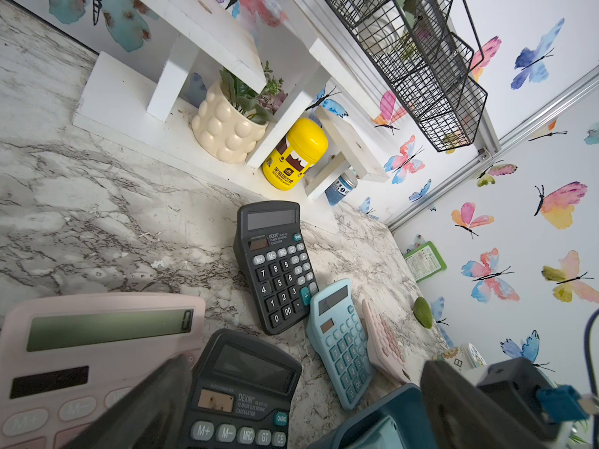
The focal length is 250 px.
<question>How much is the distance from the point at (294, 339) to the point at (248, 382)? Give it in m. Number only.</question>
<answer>0.126</answer>
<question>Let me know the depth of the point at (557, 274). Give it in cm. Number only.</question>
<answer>62.8</answer>
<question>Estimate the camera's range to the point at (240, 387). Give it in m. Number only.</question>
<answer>0.206</answer>
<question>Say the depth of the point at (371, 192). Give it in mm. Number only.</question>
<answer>786</answer>
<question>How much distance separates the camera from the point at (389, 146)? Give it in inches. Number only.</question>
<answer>27.0</answer>
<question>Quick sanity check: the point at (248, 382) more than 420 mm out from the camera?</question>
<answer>no</answer>
